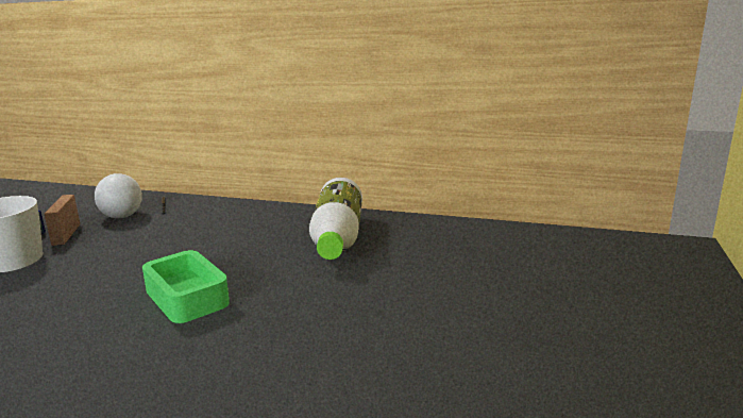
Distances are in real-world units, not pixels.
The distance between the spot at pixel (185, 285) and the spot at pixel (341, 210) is 20.2 centimetres.
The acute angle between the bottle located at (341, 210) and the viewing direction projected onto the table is 2 deg.
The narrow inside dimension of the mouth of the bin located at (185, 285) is 4.7 centimetres.
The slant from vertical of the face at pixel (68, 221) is 0 deg.
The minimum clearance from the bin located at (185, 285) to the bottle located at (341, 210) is 11.2 centimetres.
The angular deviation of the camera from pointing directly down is 69 deg.
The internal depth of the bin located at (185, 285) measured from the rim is 2.2 centimetres.
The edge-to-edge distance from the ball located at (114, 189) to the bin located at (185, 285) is 21.3 centimetres.
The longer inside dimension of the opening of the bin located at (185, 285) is 8.1 centimetres.
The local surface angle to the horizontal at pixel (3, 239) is 85 deg.
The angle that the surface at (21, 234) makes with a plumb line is 5 deg.
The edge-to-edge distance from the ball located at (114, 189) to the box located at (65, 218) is 2.6 centimetres.
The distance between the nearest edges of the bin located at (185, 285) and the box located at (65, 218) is 20.2 centimetres.
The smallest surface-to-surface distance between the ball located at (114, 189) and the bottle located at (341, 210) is 27.1 centimetres.
